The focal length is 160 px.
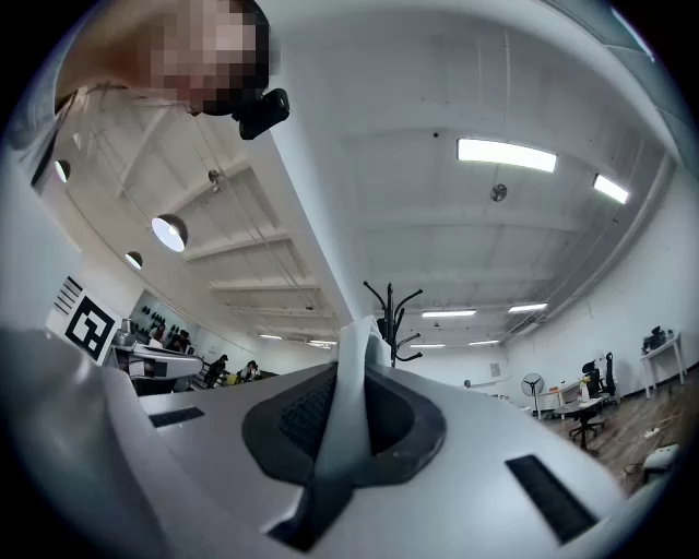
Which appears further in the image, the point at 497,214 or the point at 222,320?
the point at 222,320

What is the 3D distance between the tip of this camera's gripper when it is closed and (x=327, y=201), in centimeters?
158.8

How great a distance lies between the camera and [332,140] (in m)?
1.64

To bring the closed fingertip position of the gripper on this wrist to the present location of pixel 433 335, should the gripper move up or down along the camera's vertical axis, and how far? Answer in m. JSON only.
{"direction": "down", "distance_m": 1.937}

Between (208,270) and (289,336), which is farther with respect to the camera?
(289,336)

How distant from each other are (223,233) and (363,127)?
3.80 metres

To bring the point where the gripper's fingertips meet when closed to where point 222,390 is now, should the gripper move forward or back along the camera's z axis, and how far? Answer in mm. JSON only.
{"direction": "back", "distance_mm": 49}

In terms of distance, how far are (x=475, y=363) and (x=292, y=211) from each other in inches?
290.34

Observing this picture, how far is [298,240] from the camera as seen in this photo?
121.8 centimetres

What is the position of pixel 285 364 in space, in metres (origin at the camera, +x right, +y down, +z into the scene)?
(-2.579, 3.324, 5.963)

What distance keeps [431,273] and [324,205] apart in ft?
9.88

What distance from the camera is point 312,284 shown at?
160.65 inches

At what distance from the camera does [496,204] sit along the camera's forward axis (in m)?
2.07

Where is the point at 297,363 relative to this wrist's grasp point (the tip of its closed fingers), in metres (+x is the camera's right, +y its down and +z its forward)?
(-2.051, 3.164, 5.831)

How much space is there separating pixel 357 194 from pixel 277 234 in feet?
5.63

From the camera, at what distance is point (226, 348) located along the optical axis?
576.0cm

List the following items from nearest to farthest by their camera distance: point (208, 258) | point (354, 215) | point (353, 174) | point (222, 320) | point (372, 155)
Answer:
point (372, 155), point (353, 174), point (354, 215), point (208, 258), point (222, 320)

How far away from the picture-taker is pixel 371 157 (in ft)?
6.38

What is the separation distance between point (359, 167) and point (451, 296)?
12.273ft

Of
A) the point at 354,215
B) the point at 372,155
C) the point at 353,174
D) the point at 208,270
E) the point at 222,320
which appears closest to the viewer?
the point at 372,155

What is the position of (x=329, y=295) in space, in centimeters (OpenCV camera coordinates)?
(-23.2, 15.9, 182.1)

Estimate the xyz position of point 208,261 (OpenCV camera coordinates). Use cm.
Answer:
(-438.7, -60.8, 416.7)

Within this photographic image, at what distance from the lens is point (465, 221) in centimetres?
244.6

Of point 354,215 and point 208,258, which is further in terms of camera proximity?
point 208,258

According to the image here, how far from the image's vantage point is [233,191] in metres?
1.88

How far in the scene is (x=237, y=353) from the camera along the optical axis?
607.1 centimetres

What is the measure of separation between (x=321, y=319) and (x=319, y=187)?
15.466ft
